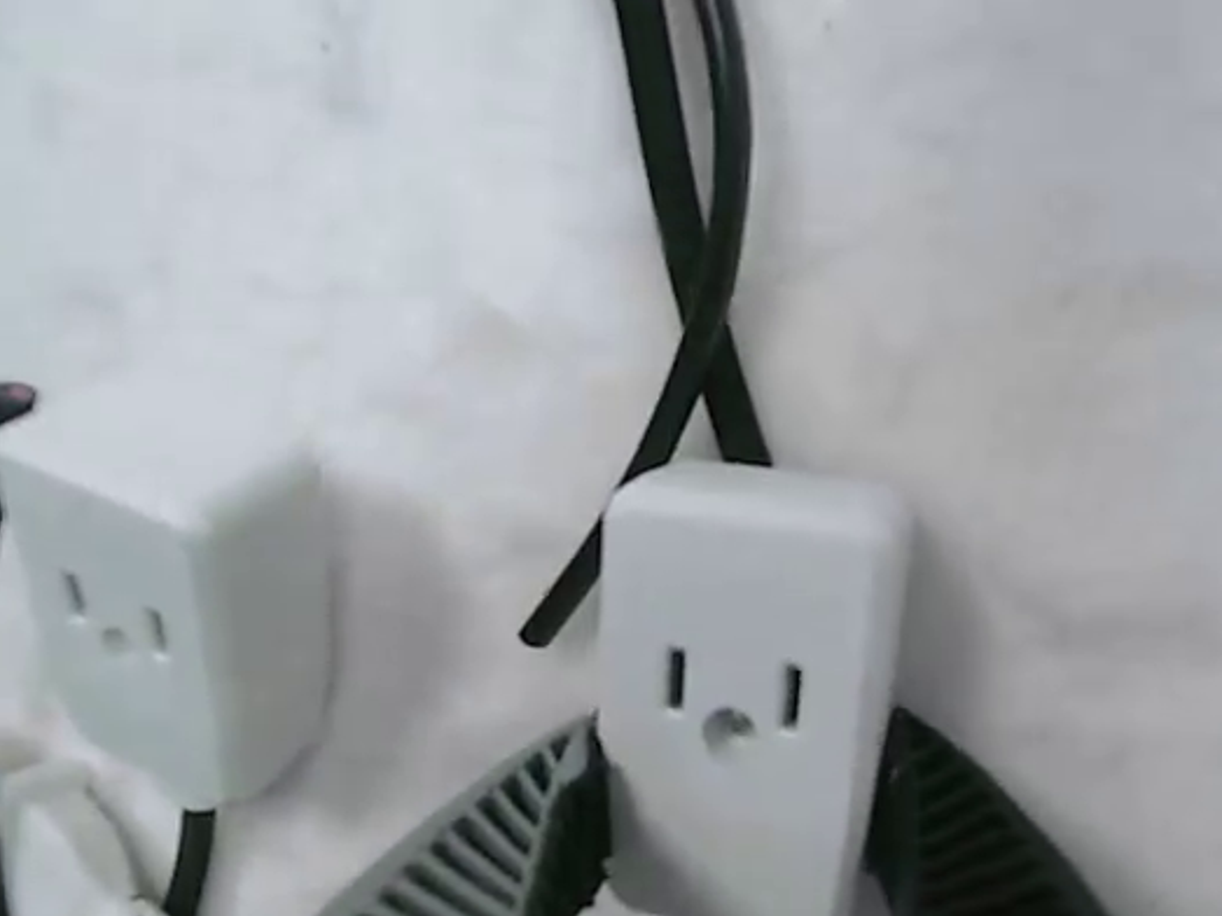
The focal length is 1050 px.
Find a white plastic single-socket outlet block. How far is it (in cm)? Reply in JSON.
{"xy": [753, 583], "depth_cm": 9.9}
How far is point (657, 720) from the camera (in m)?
0.107
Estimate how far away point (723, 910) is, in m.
0.113
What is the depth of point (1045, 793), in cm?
12.3
